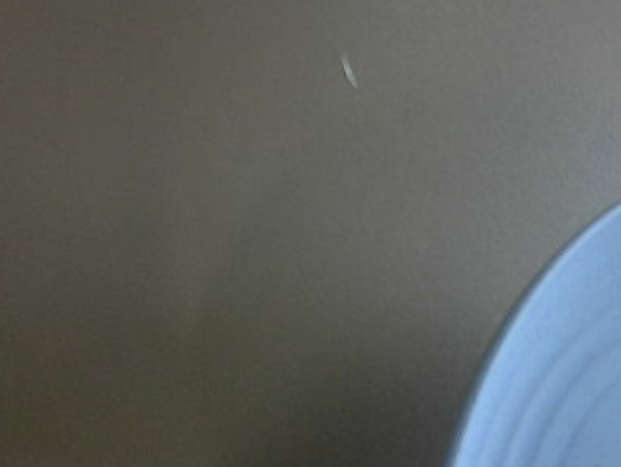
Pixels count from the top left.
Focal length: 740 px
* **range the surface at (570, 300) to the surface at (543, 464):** 4.1 cm
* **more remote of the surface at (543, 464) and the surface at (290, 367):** the surface at (290, 367)
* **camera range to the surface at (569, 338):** 17.6 cm
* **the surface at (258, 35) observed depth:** 22.8 cm
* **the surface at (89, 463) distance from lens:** 19.1 cm
